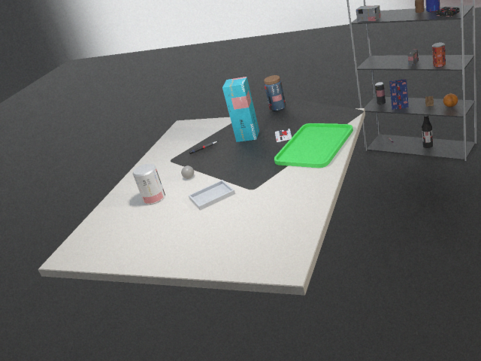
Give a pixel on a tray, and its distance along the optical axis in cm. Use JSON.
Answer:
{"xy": [314, 145], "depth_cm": 177.6}

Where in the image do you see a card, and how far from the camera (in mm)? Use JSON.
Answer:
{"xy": [282, 135], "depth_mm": 1897}

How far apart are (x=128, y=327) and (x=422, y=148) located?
2.071 metres

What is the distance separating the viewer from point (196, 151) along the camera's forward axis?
1.943m

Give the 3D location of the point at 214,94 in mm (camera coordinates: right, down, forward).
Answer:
(-246, -816, 5119)

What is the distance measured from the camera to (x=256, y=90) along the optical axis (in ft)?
16.248

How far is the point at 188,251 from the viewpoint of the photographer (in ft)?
4.705

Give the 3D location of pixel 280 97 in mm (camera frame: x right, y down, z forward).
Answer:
(154, -318, 2066)

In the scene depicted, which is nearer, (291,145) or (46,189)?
(291,145)

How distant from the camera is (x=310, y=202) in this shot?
1.502 metres

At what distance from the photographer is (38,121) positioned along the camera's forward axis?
561.7 cm

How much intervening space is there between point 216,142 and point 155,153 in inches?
9.38

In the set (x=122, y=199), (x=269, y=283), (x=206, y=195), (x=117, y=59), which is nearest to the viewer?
(x=269, y=283)

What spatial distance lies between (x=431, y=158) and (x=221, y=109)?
203.4 cm

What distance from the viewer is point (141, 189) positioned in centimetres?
167.1

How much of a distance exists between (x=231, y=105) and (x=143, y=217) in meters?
0.509

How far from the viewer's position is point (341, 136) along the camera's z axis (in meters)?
1.787

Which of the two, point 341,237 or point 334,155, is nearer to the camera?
point 334,155

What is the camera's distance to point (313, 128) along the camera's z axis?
1.887 m
